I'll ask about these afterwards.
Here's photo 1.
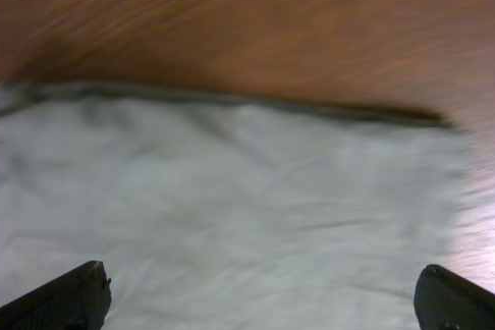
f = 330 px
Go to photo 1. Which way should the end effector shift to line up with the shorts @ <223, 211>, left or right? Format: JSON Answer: {"value": "left"}
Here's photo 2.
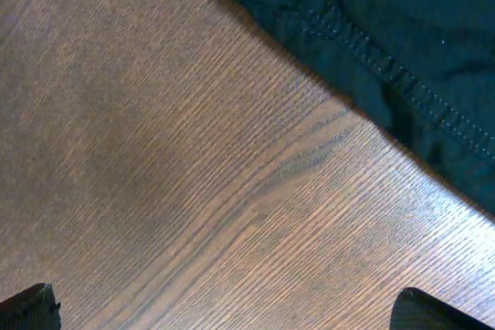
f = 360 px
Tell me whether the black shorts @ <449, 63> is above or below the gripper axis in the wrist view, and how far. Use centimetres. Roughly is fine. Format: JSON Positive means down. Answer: {"down_cm": -5}
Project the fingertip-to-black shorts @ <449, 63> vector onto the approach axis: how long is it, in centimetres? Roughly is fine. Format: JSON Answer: {"value_cm": 11}
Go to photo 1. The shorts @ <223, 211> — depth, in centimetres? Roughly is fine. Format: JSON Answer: {"value_cm": 22}
